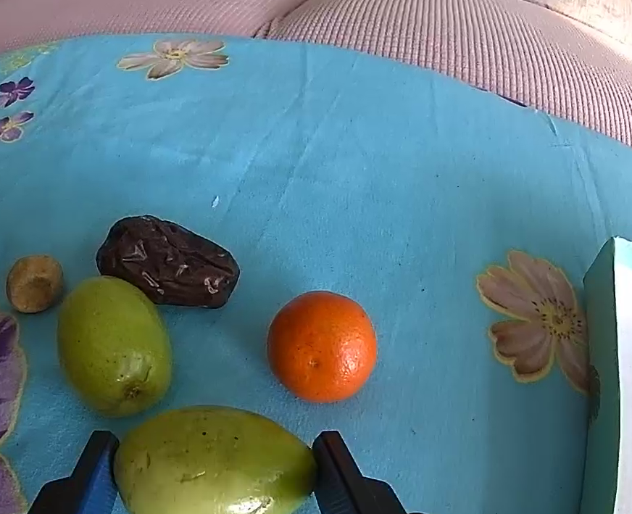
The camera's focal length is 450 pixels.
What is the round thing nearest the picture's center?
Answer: It is an orange citrus fruit, like a mandarin.
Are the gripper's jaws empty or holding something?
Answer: Around a green fruit
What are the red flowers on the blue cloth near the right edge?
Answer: There is a flower printed there, but it is beige and brownish, not red.
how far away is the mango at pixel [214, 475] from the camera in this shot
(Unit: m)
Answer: 0.090
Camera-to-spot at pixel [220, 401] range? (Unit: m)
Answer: 0.140
